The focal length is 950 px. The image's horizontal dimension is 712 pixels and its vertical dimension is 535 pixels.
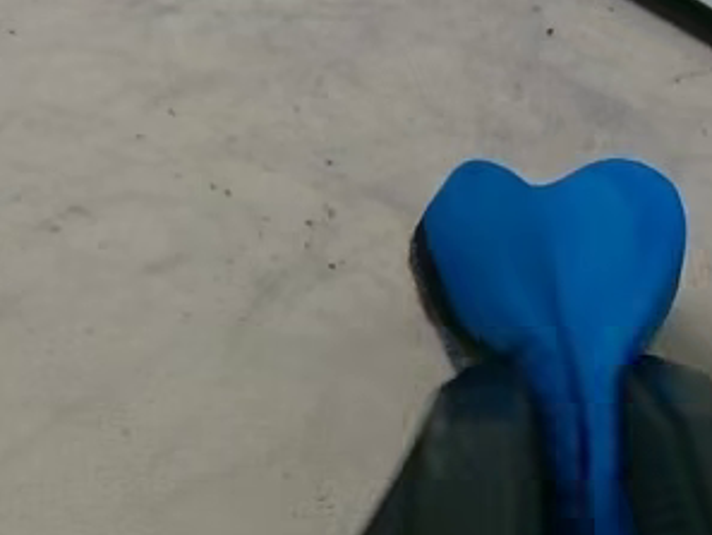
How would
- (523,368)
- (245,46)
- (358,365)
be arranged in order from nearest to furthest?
(523,368)
(358,365)
(245,46)

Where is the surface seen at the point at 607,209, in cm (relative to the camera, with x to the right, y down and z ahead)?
(2.9, -0.7, 10.8)

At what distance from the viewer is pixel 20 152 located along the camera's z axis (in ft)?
0.464

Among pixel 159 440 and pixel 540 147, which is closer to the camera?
pixel 159 440

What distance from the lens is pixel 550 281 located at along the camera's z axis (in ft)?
0.327

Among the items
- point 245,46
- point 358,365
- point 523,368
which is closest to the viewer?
point 523,368

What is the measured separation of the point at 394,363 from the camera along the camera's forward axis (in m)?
0.123

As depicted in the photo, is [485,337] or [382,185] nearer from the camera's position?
[485,337]

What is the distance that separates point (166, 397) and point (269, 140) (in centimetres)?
4.7

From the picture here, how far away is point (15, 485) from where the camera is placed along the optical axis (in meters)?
0.109

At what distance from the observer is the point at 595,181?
11.2cm

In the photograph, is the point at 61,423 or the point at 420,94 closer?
the point at 61,423

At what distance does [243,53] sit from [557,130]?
53 millimetres

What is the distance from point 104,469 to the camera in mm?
111

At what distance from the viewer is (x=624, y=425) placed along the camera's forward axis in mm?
80

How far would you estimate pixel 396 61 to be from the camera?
0.161 meters

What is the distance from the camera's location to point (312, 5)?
0.554 feet

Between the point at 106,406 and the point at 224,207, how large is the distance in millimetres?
35

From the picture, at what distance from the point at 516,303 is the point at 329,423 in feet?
0.102

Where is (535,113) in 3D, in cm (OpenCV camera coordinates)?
(3.0, -2.5, 15.5)

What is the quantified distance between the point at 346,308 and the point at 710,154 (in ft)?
0.222

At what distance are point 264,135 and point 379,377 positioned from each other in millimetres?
47

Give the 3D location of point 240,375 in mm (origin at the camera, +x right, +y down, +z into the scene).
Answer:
(-14, 13, 120)
